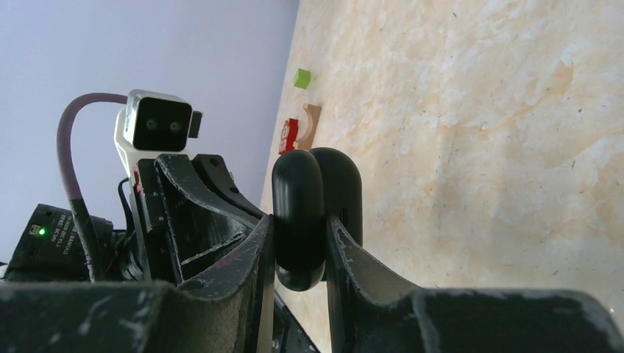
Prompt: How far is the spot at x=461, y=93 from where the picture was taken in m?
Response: 0.248 m

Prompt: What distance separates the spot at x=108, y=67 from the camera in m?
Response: 0.721 m

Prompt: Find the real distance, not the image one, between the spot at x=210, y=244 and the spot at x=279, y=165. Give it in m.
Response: 0.087 m

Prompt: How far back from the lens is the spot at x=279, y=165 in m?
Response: 0.141 m

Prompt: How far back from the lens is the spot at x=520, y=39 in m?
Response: 0.208 m

